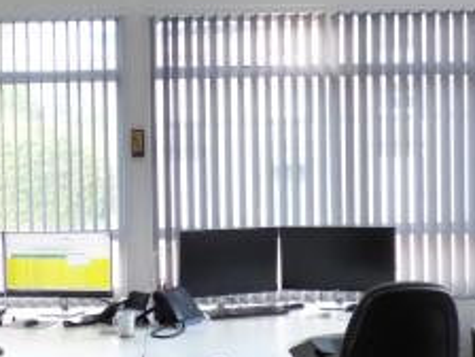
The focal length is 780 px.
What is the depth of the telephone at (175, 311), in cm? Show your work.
Opposite edges: (152, 316), (206, 316)
Real span across the view: about 26.1 cm
Apparent span = 206 - 152 = 54 px
Depth = focal length * real span / apparent span = 780 * 26.1 / 54 = 377.0 cm
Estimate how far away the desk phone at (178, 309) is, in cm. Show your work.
Opposite edges: (152, 312), (204, 312)
Real span across the view: about 25.0 cm
Apparent span = 204 - 152 = 52 px
Depth = focal length * real span / apparent span = 780 * 25.0 / 52 = 375.0 cm
